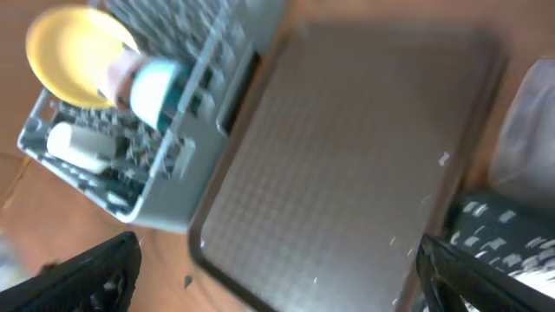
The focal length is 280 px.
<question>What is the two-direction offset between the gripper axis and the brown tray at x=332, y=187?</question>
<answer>7cm to the right and 11cm down</answer>
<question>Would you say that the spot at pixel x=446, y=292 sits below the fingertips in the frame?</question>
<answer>yes</answer>
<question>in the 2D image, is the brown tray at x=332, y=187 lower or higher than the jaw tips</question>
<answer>higher</answer>
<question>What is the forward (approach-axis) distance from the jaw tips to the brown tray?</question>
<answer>23cm</answer>
